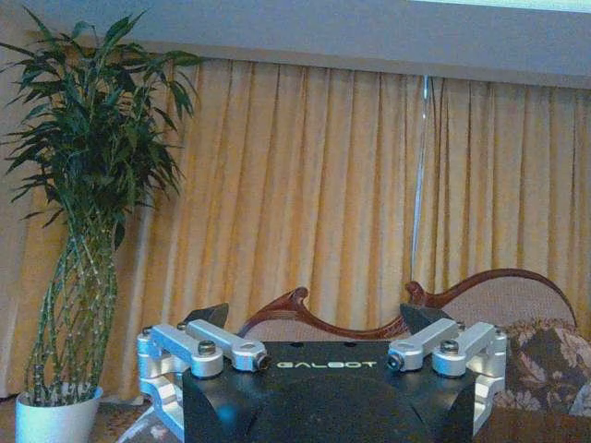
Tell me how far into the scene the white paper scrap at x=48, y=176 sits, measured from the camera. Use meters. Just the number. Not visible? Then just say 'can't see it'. can't see it
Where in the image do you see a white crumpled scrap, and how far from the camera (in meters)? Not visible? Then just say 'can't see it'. can't see it
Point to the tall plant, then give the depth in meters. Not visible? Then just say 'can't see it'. x=93, y=185, 1.62 metres
